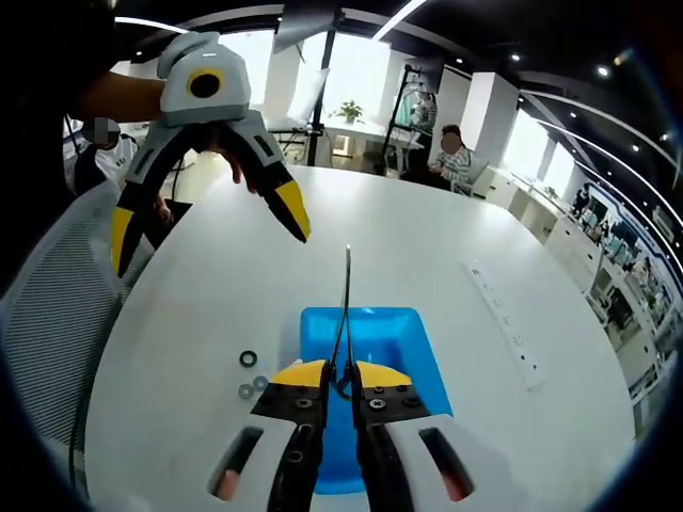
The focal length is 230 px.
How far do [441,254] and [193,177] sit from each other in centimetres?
300.5

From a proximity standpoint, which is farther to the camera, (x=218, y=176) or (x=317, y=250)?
(x=218, y=176)

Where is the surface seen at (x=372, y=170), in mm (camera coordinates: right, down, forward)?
(364, -1099, 2563)

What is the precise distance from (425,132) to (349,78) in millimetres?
2314

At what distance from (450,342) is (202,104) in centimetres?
36.8

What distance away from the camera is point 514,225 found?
2.353ft

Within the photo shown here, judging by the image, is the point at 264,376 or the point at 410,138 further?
the point at 410,138

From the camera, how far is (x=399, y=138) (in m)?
1.905

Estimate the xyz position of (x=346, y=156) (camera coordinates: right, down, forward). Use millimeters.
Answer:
(52, -1596, 3185)

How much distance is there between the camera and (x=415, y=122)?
157.6cm

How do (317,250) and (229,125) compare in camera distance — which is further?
(317,250)

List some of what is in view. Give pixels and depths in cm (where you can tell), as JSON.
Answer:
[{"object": "container", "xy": [390, 352], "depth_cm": 23.8}, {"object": "tweezers", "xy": [344, 308]}]

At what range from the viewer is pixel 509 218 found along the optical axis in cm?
77.1

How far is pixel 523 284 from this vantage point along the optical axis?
1.320ft

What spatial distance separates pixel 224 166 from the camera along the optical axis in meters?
2.652

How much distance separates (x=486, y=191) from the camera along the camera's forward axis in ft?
9.665

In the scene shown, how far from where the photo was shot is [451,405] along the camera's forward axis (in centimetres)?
19.2

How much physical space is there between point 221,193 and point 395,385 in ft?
1.775
